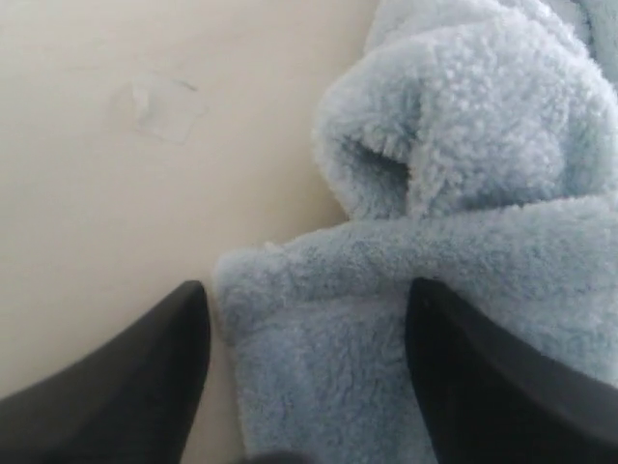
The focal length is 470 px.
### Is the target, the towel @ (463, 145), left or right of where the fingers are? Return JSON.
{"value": "right"}

